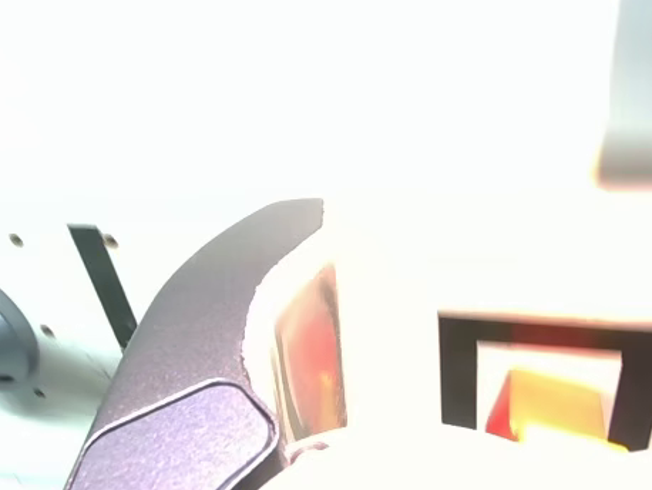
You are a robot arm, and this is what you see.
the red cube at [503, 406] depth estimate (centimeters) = 25.3
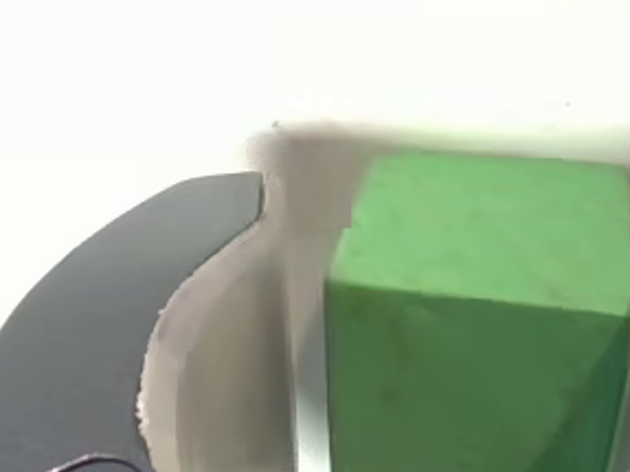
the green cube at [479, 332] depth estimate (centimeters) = 10.9
